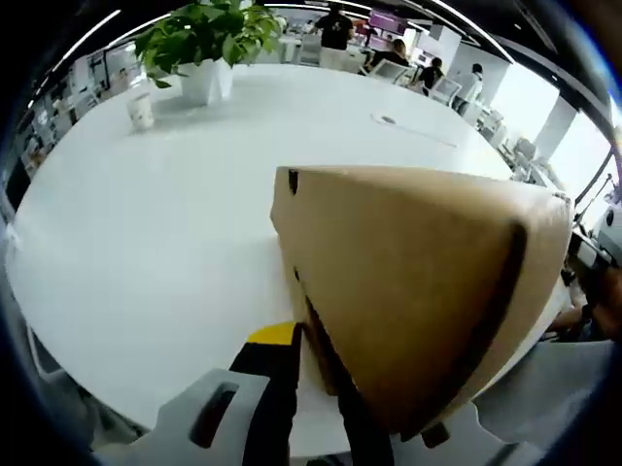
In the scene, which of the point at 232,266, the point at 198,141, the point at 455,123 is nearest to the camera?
the point at 232,266

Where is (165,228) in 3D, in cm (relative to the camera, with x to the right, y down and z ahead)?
(-18.4, -0.4, 20.0)

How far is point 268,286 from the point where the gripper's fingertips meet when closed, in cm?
7.9

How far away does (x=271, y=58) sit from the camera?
2.075 metres

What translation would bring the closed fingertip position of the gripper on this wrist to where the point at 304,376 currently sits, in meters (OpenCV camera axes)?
(-0.009, 0.075, 0.023)

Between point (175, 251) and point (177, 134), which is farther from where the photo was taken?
point (177, 134)

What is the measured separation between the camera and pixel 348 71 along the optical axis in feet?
7.171

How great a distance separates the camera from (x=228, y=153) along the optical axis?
0.944 feet

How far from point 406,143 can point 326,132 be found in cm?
19.1

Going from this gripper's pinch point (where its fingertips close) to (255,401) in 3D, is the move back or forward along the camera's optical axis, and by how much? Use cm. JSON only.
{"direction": "back", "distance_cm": 7.8}

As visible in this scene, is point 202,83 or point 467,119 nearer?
point 202,83

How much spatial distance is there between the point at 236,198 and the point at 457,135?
760mm

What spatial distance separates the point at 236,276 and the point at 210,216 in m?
0.083

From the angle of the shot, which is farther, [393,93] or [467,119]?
[467,119]

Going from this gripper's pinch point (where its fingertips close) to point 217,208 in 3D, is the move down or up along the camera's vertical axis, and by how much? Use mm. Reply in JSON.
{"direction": "up", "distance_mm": 79}

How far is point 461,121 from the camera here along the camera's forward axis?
0.746 metres

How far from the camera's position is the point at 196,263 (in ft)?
0.611

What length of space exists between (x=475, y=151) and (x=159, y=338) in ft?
2.944

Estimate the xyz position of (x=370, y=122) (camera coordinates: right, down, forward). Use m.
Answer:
(0.125, -0.260, 0.431)

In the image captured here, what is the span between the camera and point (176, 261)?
182mm

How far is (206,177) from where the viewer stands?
0.254m

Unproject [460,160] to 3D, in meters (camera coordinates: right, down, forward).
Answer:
(0.384, -0.192, 0.435)

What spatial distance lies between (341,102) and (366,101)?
11.1 cm

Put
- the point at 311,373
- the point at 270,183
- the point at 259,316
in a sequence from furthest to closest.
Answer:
the point at 270,183
the point at 259,316
the point at 311,373

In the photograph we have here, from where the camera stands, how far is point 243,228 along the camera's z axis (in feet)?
0.718

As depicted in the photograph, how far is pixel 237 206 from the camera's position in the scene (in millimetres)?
234

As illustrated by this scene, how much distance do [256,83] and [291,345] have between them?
2.281ft
